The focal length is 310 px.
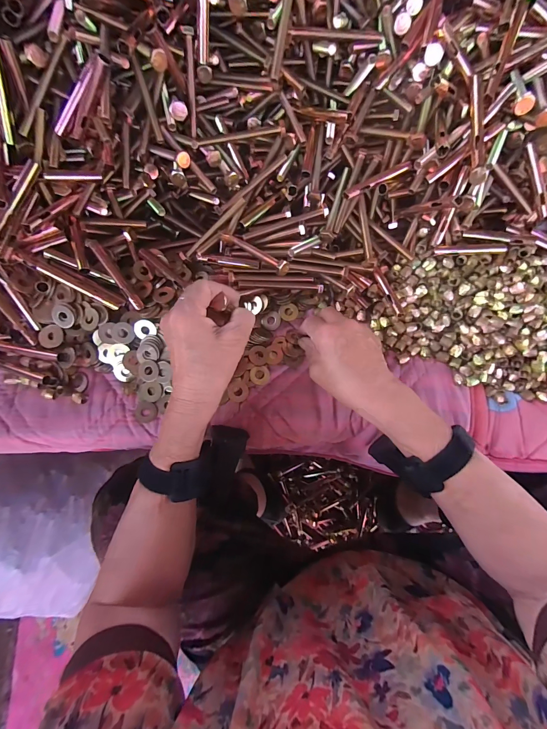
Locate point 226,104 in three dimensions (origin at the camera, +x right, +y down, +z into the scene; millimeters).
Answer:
(-56, -310, 369)

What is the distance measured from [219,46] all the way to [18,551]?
78.9 centimetres

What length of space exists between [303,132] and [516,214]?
11.28 inches

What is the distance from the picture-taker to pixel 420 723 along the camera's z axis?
0.639 feet

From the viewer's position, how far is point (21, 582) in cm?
55.2

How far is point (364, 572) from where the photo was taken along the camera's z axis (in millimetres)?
349

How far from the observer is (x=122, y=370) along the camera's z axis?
36.3 centimetres

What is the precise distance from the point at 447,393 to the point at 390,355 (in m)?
0.076

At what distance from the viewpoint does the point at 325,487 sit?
0.720 meters

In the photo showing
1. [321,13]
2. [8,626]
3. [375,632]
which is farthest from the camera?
[8,626]

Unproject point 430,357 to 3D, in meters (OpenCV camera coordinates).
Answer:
(0.189, -0.008, 0.374)

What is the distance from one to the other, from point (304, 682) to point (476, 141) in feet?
1.699

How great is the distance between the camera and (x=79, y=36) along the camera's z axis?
0.288 meters

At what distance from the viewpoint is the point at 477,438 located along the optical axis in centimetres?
36.2

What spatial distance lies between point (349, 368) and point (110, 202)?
334 millimetres

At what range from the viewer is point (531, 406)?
367 millimetres

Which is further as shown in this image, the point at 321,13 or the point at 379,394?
the point at 321,13

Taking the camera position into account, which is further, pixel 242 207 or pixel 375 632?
pixel 242 207

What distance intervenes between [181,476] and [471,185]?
431 mm

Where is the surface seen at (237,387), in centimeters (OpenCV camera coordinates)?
(-4.2, 2.7, 36.2)

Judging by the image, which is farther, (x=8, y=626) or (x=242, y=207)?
(x=8, y=626)

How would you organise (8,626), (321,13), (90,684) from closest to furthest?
(90,684) < (321,13) < (8,626)

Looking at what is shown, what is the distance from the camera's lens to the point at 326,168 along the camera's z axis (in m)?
0.386
